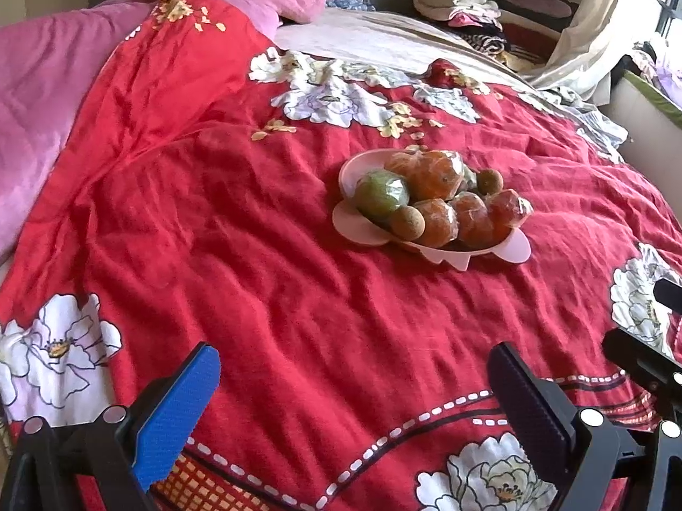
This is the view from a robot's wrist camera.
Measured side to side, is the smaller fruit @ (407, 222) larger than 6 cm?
No
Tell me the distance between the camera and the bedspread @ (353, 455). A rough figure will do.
Around 14 cm
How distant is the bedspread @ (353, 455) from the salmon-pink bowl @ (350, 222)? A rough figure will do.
Around 15 cm
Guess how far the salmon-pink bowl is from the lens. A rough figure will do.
Around 23 cm
